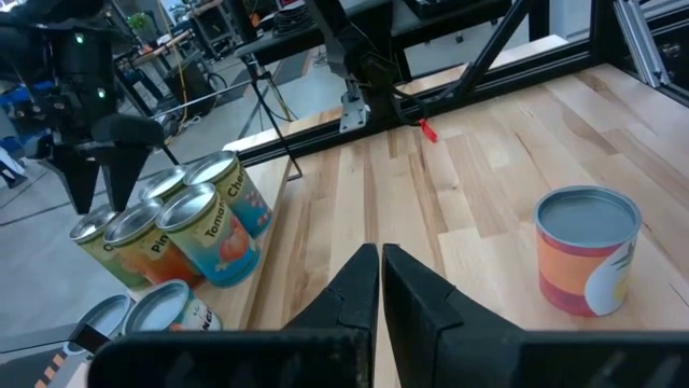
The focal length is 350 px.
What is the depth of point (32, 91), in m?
0.352
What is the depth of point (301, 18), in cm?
94.2
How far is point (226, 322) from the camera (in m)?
0.349
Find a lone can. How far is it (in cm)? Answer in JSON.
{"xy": [584, 250], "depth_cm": 23.4}
